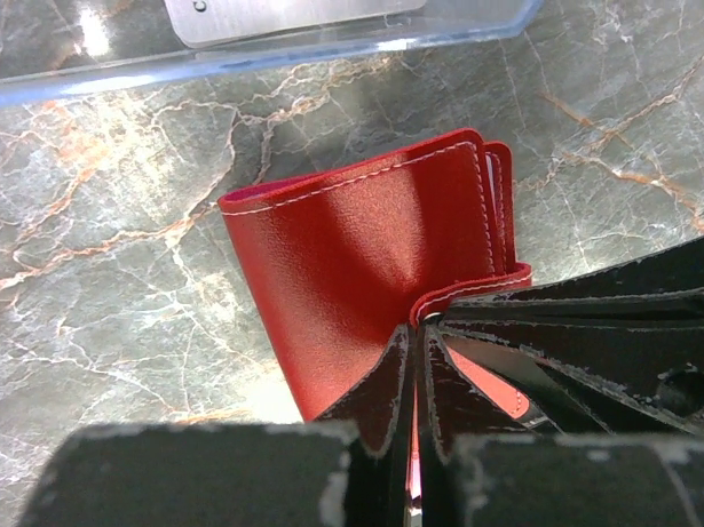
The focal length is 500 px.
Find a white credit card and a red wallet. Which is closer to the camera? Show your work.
White credit card: pixel (211, 22), depth ≈ 10.1 cm
Red wallet: pixel (373, 239), depth ≈ 13.8 cm
Depths: 10.1 < 13.8
Answer: white credit card
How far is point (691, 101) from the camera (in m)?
0.161
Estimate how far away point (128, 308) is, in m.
0.138
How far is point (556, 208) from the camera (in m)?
0.164
